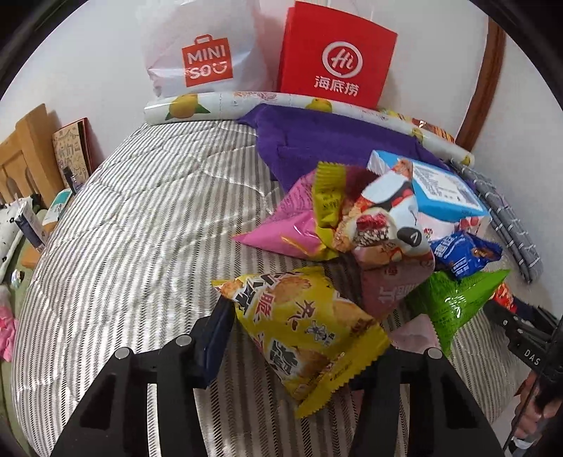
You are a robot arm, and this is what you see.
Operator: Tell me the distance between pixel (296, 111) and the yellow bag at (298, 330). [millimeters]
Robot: ~373 mm.
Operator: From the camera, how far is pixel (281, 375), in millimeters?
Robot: ~85 mm.
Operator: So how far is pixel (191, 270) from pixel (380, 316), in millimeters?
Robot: ~138 mm.
